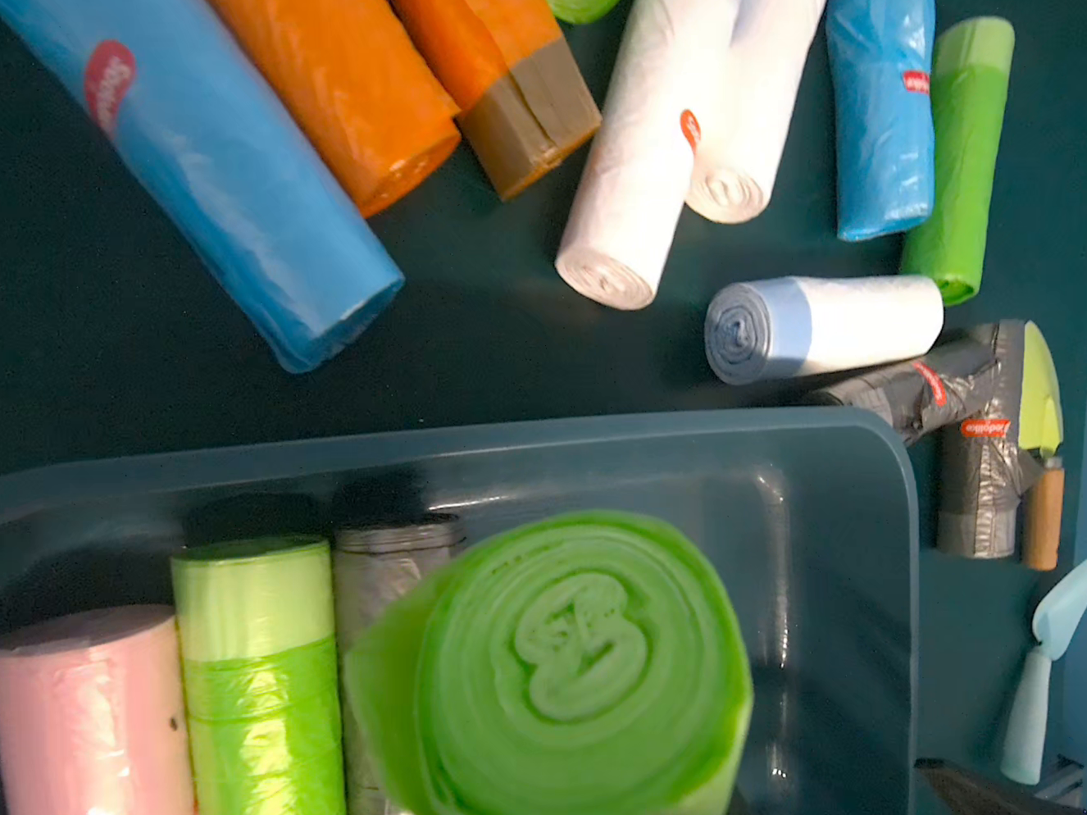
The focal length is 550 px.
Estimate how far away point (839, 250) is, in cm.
32.2
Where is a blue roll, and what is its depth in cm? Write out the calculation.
Pixel: (105, 6)
Edge pixels: (123, 159), (245, 57)
Span in the image = √((245 - 123)² + (159 - 57)²) = 159 px
True span ≈ 4.1 cm
Depth = focal length · true span / span in the image = 550 · 4.1 / 159 = 14.2 cm
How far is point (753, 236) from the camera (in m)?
0.291
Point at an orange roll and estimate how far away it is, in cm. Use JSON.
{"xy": [302, 6], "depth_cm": 15.2}
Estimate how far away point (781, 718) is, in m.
0.323
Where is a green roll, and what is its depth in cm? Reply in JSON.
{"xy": [252, 590], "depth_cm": 15.6}
